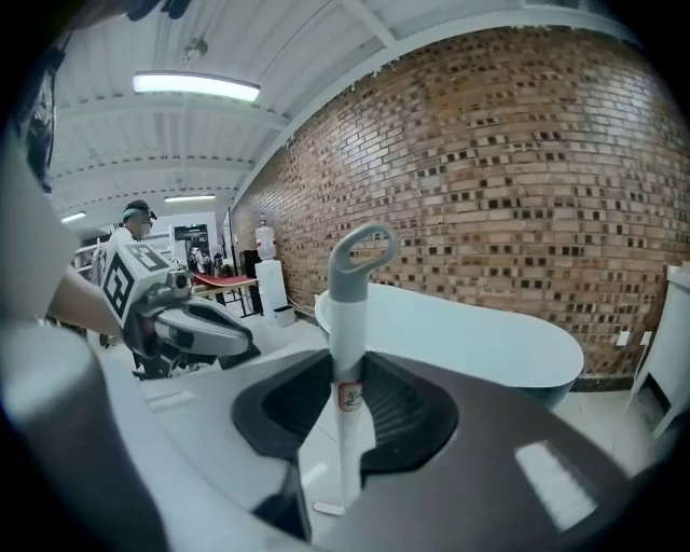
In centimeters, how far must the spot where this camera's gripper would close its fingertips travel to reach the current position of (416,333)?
94.9

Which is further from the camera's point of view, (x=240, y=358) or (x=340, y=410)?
(x=240, y=358)

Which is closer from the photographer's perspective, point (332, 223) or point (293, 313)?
point (332, 223)

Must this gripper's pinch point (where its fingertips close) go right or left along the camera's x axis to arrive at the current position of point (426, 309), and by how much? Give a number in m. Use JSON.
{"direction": "right", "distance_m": 0.479}

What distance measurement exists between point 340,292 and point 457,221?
3.212 ft

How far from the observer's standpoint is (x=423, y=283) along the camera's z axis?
100.2 centimetres

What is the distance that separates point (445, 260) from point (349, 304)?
38.54 inches

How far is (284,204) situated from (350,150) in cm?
119.0

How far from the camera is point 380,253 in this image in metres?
1.18

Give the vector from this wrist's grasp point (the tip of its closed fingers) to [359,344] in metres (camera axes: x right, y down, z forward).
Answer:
(0.014, -0.007, -0.009)

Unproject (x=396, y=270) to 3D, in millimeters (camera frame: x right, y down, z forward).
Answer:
(332, -16, 1115)

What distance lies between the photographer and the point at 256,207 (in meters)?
2.68

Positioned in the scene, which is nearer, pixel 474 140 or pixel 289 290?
pixel 474 140

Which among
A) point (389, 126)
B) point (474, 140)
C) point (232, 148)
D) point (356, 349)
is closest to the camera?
point (356, 349)

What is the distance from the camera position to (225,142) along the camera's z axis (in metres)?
1.85

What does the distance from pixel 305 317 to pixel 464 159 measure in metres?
2.20

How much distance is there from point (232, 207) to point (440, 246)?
533.7cm

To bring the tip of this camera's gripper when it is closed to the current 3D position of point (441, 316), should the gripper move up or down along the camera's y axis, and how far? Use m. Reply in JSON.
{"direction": "down", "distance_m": 0.202}

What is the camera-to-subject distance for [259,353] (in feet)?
4.44

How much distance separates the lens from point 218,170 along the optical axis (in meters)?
2.40

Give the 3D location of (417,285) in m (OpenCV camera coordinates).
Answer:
(0.457, 0.085, 1.029)

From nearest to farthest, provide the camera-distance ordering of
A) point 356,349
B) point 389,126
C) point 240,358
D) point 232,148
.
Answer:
point 356,349
point 389,126
point 240,358
point 232,148

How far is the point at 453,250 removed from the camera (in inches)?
33.25

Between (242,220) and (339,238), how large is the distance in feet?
11.02

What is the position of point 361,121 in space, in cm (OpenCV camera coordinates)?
(10.3, -120.4, 102.0)

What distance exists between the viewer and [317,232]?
5.270 feet

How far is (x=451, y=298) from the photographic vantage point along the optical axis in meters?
0.90
